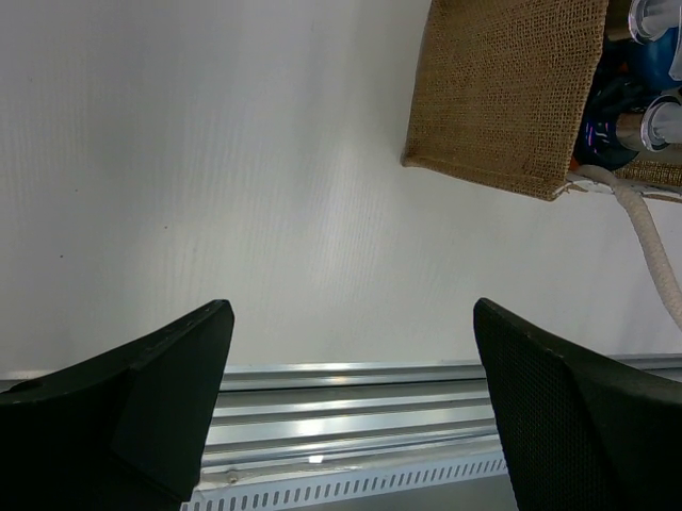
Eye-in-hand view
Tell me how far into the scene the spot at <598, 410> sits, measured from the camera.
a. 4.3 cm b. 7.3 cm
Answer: b. 7.3 cm
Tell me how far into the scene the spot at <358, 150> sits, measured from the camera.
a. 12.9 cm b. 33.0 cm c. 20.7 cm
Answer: b. 33.0 cm
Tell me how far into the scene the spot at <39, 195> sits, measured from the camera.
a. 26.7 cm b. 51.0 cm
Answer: a. 26.7 cm
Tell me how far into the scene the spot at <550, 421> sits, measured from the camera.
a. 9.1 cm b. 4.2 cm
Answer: a. 9.1 cm
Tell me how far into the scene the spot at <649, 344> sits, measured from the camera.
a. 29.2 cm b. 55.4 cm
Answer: b. 55.4 cm
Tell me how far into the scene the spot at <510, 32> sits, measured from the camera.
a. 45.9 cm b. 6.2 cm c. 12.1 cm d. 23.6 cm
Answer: d. 23.6 cm
